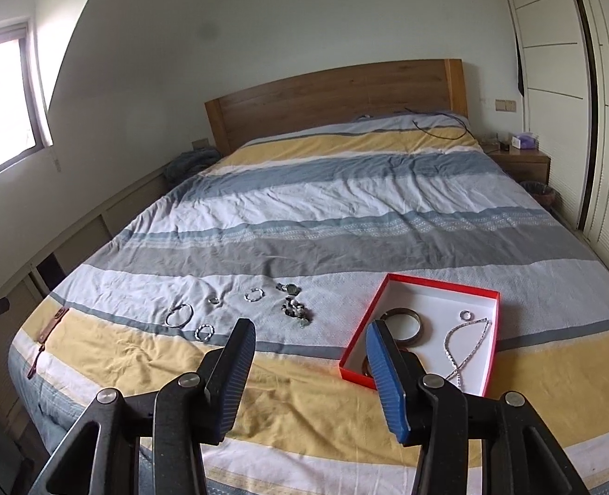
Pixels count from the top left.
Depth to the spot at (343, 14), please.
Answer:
1439 mm.
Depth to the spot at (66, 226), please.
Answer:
1290 mm.
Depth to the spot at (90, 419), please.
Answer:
52 mm.
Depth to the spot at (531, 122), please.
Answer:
1377 mm.
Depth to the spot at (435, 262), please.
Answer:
538 mm.
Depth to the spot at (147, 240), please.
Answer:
1002 mm.
